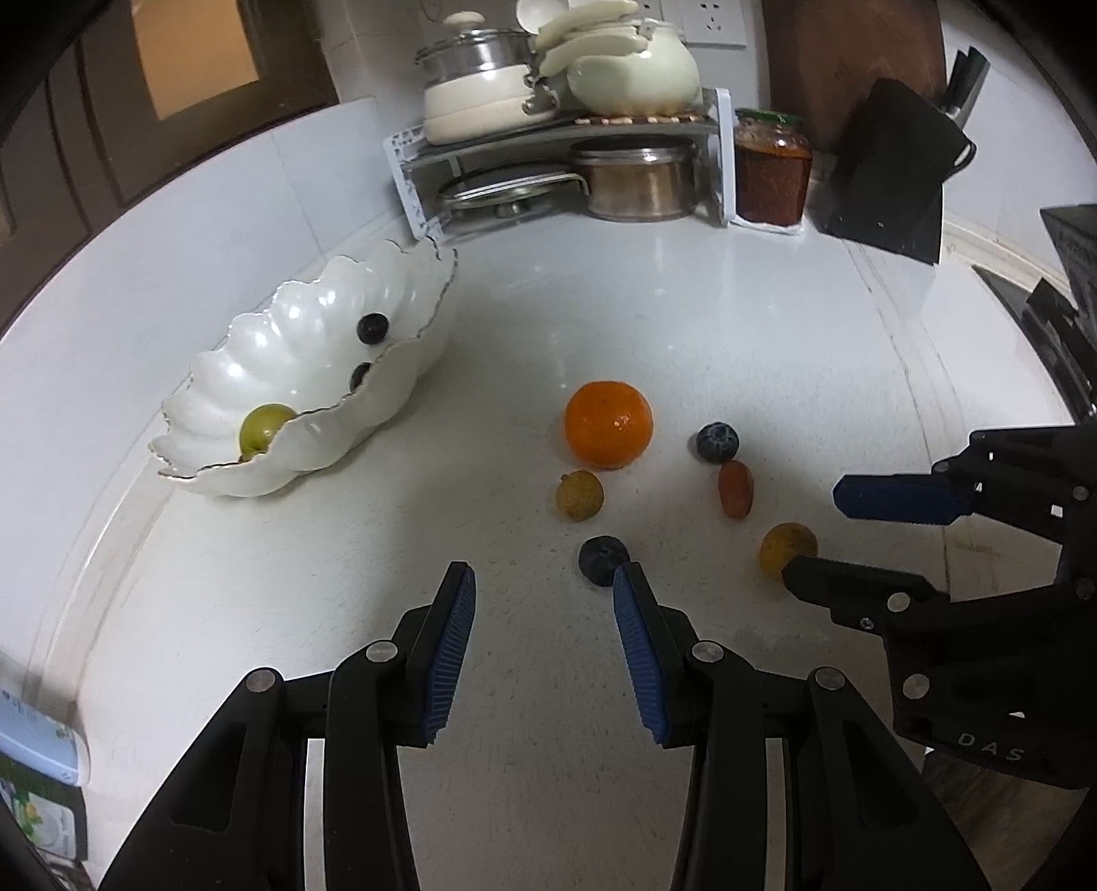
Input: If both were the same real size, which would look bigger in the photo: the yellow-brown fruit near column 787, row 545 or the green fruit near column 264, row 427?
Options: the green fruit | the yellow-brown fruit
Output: the yellow-brown fruit
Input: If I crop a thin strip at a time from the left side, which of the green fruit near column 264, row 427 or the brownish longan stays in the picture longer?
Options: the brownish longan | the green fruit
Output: the brownish longan
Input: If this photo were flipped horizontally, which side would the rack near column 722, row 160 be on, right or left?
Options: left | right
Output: left
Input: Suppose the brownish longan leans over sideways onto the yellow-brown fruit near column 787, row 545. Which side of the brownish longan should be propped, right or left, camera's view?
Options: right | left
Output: right
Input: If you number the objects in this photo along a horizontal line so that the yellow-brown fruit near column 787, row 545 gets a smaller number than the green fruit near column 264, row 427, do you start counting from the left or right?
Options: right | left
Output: right
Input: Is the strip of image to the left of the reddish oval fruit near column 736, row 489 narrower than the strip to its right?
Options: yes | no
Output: no
